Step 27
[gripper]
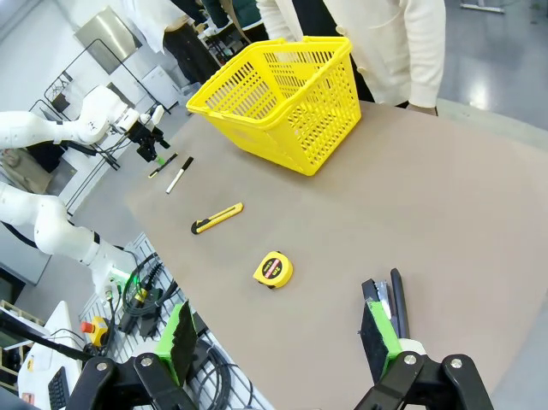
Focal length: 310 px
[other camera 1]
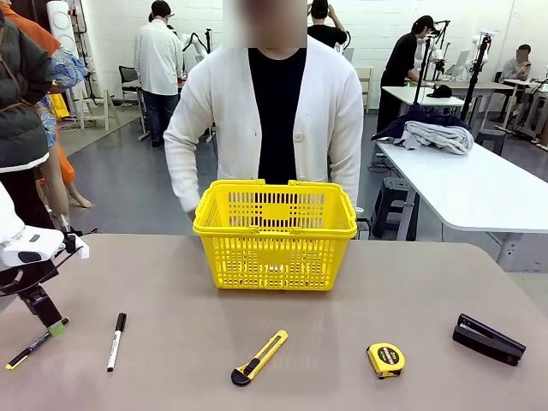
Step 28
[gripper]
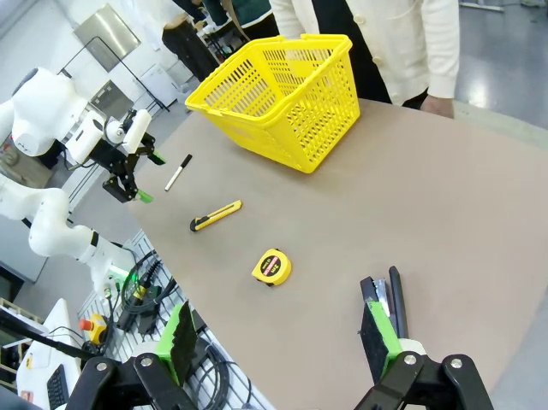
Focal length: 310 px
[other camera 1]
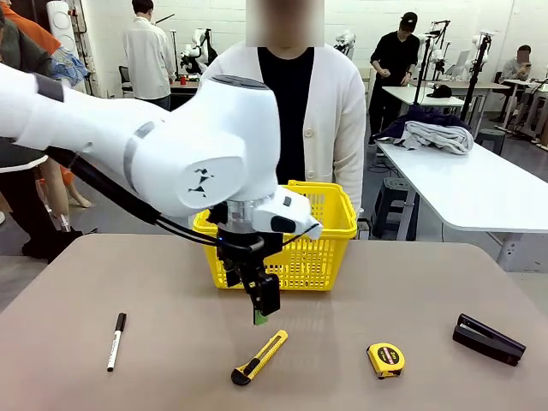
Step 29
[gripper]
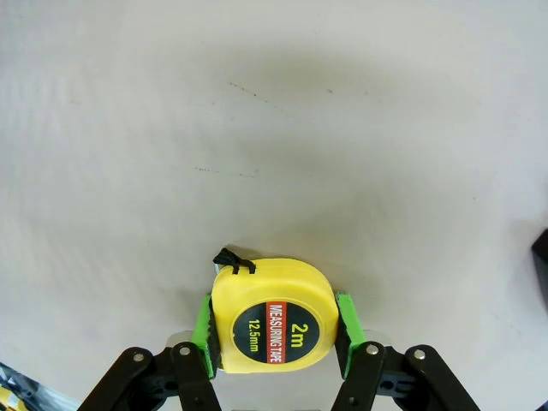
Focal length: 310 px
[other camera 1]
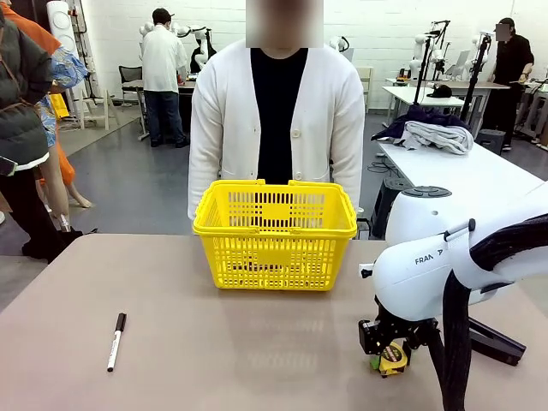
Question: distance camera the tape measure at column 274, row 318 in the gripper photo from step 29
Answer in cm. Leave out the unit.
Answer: 11.6

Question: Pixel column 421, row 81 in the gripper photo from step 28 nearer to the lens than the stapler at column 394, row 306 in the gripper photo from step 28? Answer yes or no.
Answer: No

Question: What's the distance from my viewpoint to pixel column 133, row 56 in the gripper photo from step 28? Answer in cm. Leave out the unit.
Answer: 360.3

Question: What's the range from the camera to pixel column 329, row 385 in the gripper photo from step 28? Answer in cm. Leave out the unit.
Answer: 38.1

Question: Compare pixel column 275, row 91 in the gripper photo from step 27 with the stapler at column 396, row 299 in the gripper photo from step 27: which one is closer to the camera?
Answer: stapler at column 396, row 299 in the gripper photo from step 27

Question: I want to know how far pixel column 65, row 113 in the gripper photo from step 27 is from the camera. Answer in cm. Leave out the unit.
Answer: 334.6

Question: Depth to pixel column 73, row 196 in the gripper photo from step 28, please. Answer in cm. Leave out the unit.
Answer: 400.5

